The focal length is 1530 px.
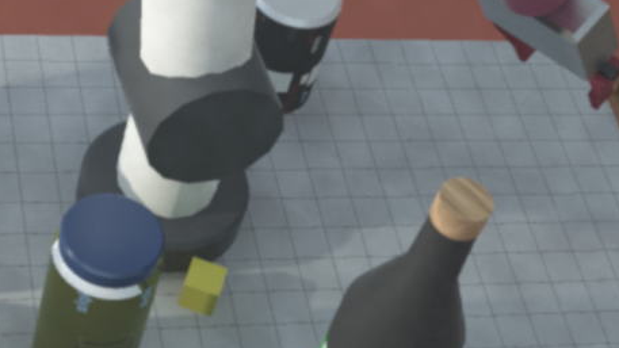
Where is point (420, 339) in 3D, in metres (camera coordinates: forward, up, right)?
(0.875, -0.094, 0.063)

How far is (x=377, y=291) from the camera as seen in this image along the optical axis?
880 mm

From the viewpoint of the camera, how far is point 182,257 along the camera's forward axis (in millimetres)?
1105

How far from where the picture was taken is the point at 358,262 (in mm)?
1171

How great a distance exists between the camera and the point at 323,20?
3.847ft

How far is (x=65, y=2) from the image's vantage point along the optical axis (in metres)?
2.21

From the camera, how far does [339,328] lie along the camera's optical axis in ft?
2.97

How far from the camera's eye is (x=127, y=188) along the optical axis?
3.625ft

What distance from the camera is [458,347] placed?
899mm

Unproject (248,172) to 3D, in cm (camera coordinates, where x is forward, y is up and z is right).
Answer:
(120.1, 0.1, -4.8)

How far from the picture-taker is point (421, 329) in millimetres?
872
